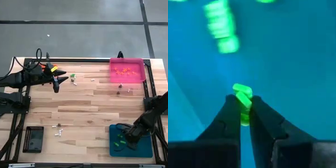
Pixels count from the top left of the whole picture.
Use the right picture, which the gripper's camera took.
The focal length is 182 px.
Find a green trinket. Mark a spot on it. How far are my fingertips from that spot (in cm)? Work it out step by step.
Where the fingertips would meet: at (248, 103), depth ≈ 10.9 cm
Green trinket: at (242, 96), depth ≈ 9.6 cm
Ahead = object depth − fingertip depth = 9.6 − 10.9 = -1.3 cm
Right of the fingertips ≈ -0.4 cm
Down from the fingertips ≈ -0.6 cm
Straight-line distance = √(ahead² + right² + down²) = √((-1.3)² + (-0.4)² + (-0.6)²) = 1.5 cm
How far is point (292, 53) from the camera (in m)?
0.120
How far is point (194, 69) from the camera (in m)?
0.155
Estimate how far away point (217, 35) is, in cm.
12.1
